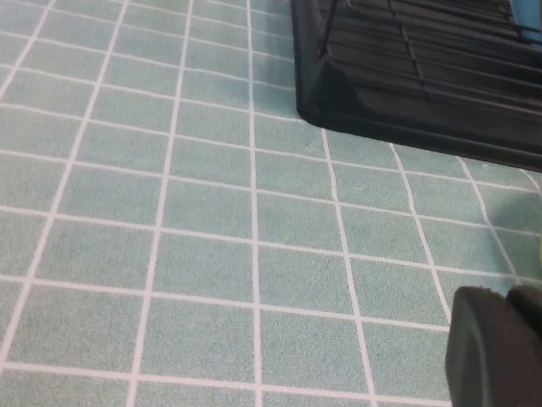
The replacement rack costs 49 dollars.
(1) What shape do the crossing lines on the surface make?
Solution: The lines form a grid of four-sided, roughly square cells.
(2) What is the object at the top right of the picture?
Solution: It is a black rack or tray with a slatted, ridged surface.
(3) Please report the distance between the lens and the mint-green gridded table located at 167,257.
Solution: 11.9 inches
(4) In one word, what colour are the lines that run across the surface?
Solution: White
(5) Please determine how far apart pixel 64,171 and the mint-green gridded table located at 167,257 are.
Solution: 3.3 inches
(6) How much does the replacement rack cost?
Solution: The replacement rack costs 49 dollars.
